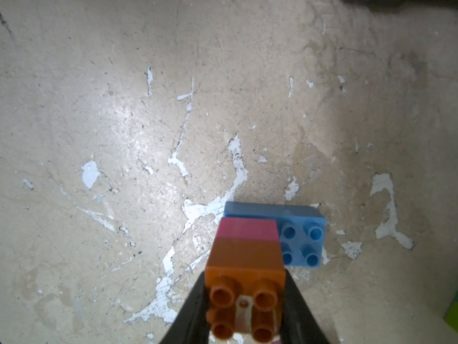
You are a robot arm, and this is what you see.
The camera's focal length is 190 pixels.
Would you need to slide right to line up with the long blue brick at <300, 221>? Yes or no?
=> yes
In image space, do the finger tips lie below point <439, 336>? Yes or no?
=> no
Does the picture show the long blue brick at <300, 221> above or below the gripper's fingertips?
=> above
